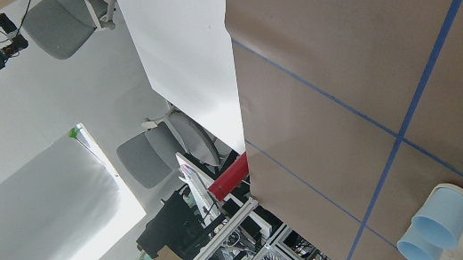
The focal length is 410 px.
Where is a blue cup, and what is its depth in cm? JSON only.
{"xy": [441, 218], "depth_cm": 64.8}
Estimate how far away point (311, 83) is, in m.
0.784
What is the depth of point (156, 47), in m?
1.469
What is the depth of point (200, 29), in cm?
116.9
